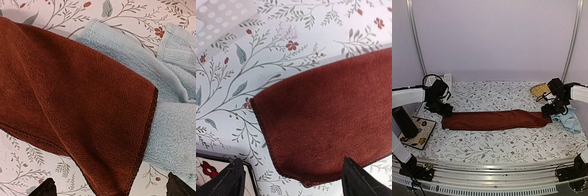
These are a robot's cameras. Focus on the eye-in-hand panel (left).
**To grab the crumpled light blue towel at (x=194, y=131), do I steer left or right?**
I'd say right.

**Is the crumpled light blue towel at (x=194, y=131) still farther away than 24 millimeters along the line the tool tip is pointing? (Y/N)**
Y

